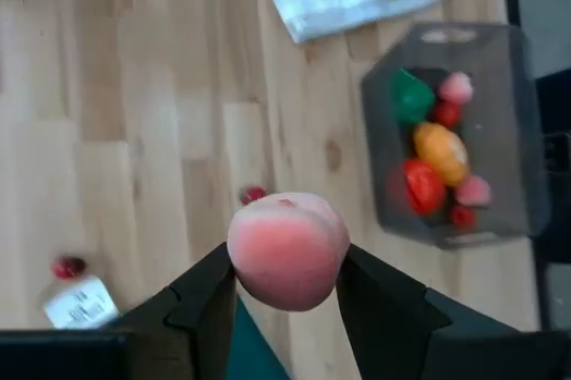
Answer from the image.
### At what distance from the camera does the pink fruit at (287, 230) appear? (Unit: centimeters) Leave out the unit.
8.4

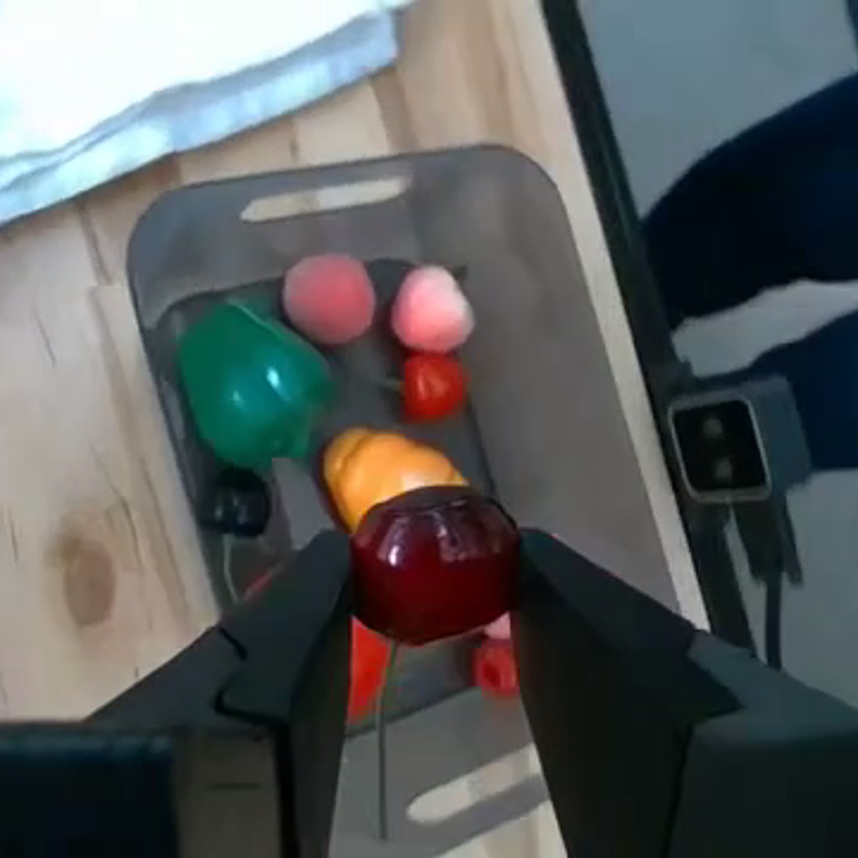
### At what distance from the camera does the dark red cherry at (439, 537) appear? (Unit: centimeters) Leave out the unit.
9.9

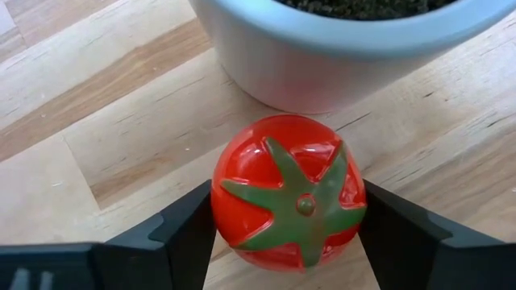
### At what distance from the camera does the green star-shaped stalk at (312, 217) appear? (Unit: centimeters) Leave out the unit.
7.7

